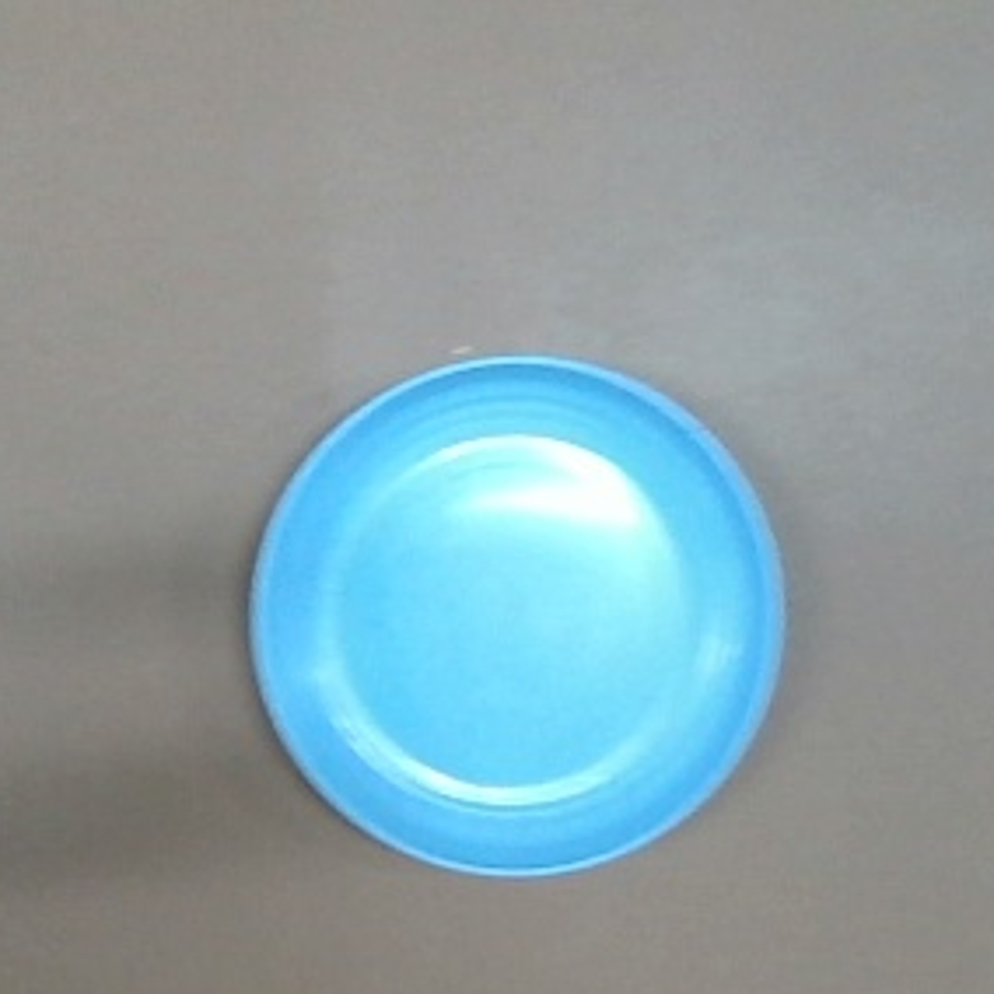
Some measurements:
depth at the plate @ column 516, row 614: 531 millimeters
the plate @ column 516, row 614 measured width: 204 millimeters
